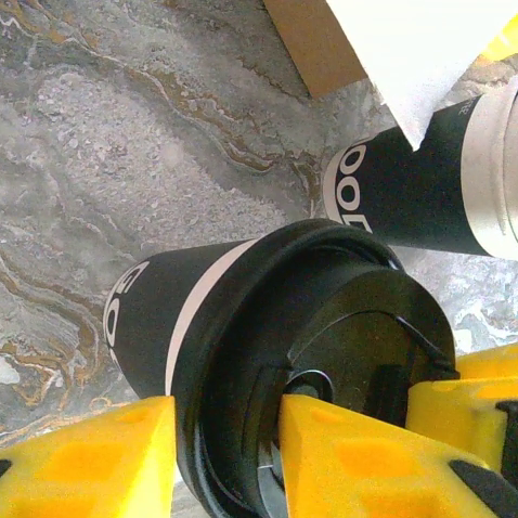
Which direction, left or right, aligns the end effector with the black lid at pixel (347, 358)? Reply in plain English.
To bring the tool in line with the black lid at pixel (347, 358), nudge it right.
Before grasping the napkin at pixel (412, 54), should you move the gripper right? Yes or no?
yes
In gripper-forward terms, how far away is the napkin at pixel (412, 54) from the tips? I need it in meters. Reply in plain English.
Only counting the approach direction, the napkin at pixel (412, 54) is forward of the fingertip plane by 0.15 m.
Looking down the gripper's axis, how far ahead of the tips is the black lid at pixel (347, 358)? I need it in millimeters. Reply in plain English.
To be level with the black lid at pixel (347, 358), the gripper must still advance 14 mm.
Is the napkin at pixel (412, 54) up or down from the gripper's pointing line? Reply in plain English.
In gripper coordinates, the vertical direction toward the napkin at pixel (412, 54) is up.
